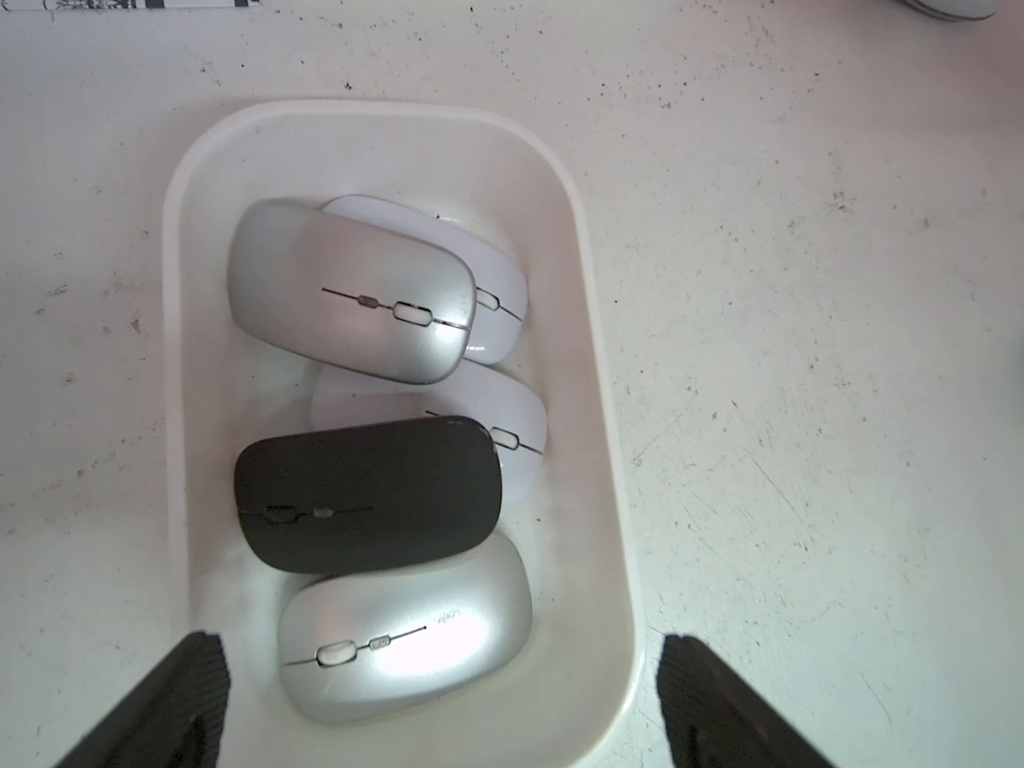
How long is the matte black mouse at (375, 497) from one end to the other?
4 inches

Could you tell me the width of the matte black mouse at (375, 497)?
2 inches

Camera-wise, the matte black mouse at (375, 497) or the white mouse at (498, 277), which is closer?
The matte black mouse

